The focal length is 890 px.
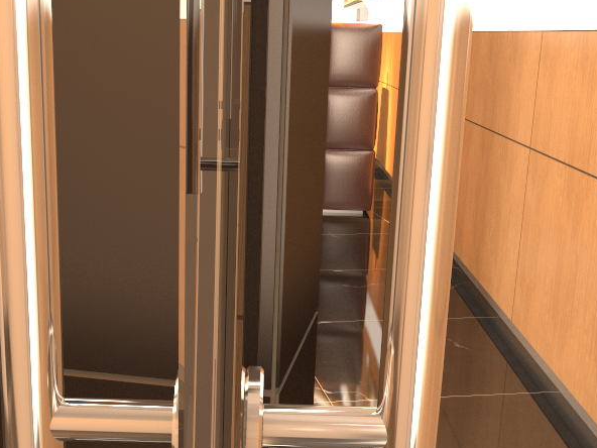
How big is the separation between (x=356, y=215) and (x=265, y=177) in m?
6.16

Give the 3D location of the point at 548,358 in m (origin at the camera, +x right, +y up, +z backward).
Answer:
(1.04, -0.56, -3.74)

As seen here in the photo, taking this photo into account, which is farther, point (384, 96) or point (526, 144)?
point (384, 96)

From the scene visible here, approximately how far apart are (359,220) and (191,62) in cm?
685

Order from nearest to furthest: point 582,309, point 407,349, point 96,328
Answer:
point 407,349, point 96,328, point 582,309

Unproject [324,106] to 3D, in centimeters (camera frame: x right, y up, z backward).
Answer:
(4, 19, -147)

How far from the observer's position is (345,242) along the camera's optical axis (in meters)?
6.30

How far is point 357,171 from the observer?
7.23 m

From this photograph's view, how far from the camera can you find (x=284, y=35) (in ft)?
3.64

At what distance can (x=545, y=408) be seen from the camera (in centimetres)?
355

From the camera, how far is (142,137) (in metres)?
1.16

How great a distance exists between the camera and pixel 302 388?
1.45 m

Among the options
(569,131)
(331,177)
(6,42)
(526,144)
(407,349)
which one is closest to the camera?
(6,42)

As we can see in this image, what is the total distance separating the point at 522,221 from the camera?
420 centimetres

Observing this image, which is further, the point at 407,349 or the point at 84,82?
the point at 84,82

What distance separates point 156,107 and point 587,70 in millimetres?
2658

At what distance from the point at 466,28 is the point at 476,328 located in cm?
432

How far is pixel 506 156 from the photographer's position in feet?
14.9

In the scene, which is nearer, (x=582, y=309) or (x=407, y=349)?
(x=407, y=349)

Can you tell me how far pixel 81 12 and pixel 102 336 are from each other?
1.41 ft

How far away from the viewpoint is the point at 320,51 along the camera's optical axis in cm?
138

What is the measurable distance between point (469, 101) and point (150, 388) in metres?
4.49

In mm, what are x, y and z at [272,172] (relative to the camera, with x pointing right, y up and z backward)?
(-33, 66, -1141)
